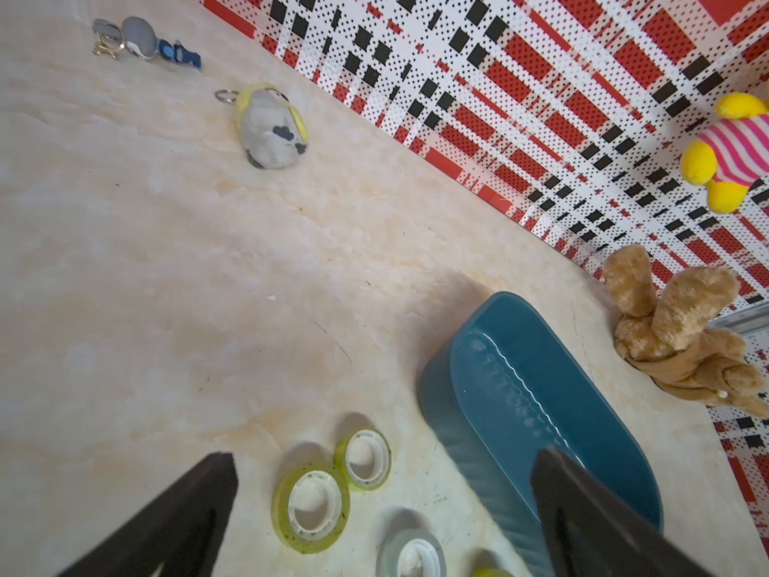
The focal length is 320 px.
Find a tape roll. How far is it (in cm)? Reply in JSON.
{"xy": [312, 491], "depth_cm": 22.5}
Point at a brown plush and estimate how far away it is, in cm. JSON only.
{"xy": [690, 357], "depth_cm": 47.4}
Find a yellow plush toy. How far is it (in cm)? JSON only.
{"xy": [751, 145], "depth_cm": 36.8}
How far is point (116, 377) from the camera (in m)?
0.20
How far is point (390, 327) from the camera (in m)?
0.32
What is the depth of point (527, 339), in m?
0.36
